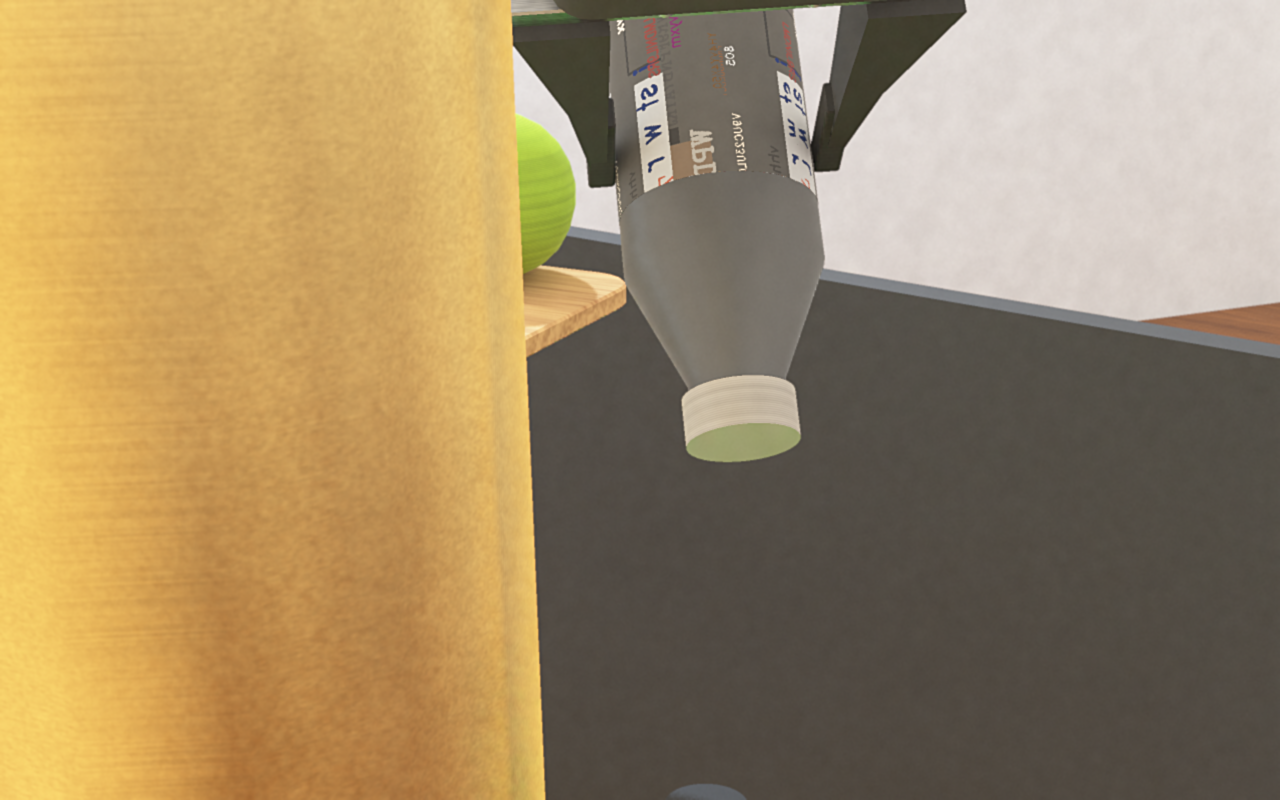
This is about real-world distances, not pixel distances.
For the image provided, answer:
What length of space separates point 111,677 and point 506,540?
0.166ft

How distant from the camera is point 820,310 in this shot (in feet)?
3.33

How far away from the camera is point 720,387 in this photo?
524 mm

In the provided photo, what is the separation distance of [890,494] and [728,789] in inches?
11.99

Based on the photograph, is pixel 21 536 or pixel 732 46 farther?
pixel 732 46

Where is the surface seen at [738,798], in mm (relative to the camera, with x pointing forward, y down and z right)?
(738, 144, 36)

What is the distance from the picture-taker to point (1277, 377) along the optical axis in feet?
2.90

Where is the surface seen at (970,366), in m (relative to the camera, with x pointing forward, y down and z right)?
(0.973, -0.016, 0.157)

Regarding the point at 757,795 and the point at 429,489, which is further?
the point at 757,795

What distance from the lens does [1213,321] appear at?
4700mm

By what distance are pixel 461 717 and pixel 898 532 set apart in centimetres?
79.0

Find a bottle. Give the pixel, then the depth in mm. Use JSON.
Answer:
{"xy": [719, 215], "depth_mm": 526}

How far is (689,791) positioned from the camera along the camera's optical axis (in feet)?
2.44

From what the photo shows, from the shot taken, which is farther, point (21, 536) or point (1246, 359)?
point (1246, 359)

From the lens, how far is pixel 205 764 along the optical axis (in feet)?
0.75

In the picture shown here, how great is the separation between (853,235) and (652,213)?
151.21 inches

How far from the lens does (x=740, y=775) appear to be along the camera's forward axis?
1124 millimetres

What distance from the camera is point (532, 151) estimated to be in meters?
0.76
